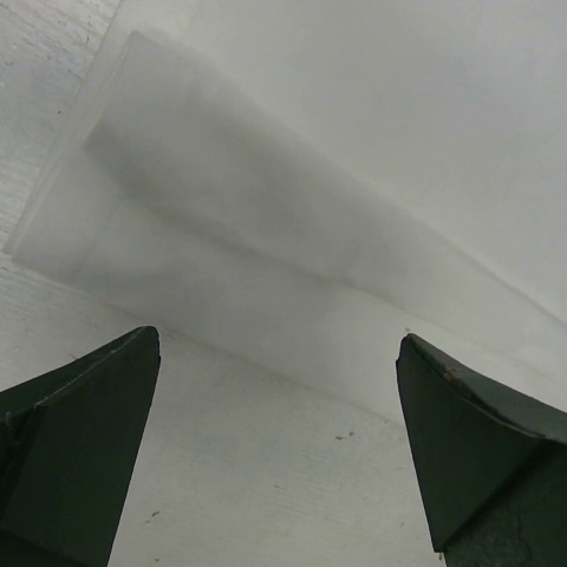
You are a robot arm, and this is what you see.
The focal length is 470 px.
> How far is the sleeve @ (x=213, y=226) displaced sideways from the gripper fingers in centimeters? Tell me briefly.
Close to 2.6 cm to the left.
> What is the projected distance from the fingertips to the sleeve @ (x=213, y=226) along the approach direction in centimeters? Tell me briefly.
Still 5.0 cm.
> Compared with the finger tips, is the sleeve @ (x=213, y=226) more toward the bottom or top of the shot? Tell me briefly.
The sleeve @ (x=213, y=226) is nearer the top of the shot than the finger tips.
